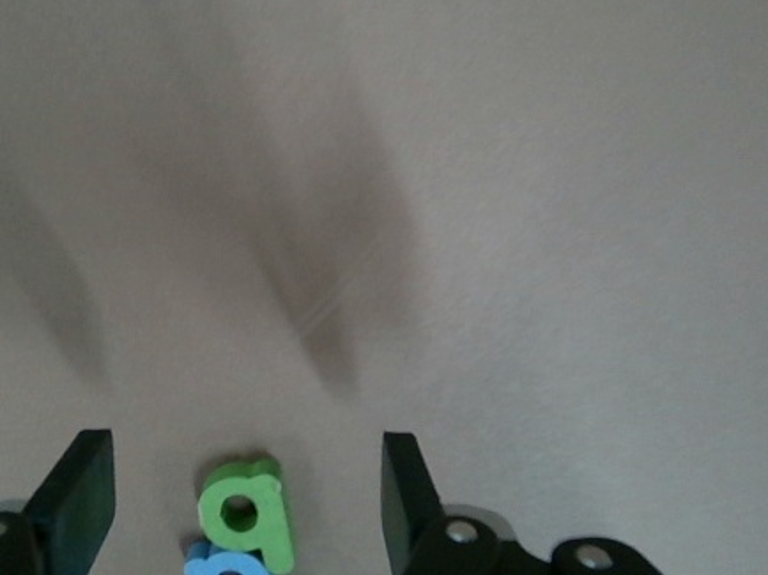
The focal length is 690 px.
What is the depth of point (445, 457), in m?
0.19
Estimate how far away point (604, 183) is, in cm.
17.2
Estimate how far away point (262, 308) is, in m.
0.18
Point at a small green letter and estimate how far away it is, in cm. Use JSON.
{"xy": [241, 505], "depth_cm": 19.5}
